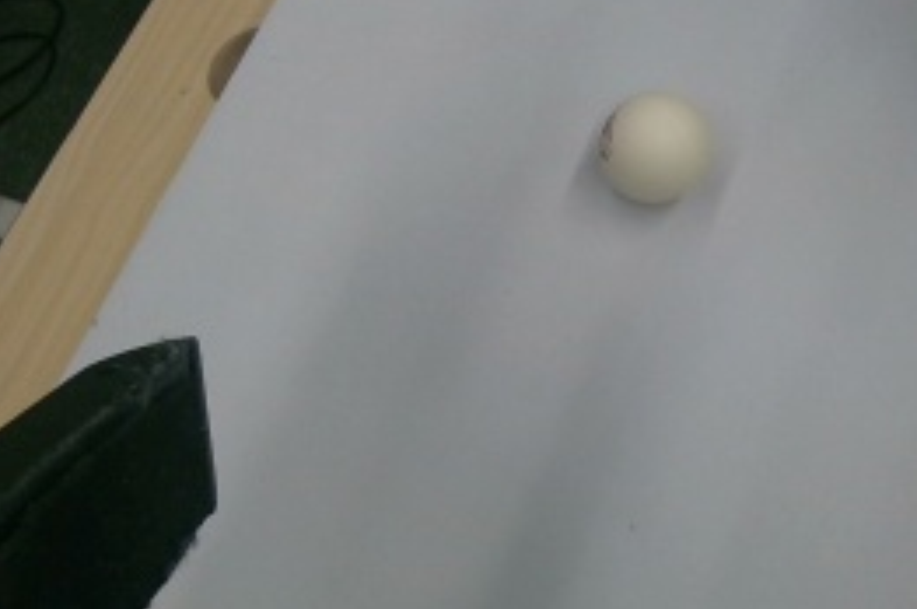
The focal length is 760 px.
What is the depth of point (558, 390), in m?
0.28
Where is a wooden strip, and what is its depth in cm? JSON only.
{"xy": [15, 330], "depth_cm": 36.5}
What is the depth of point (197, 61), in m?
0.40
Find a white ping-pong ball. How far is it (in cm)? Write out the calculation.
Pixel: (656, 152)
Opposite edges: (616, 189), (695, 109)
Apparent size = √((695 - 616)² + (189 - 109)²) = 112 px
Real size ≈ 3.9 cm
Distance = focal length × real size / apparent size = 760 × 3.9 / 112 = 26.5 cm
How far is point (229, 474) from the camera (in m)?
0.29
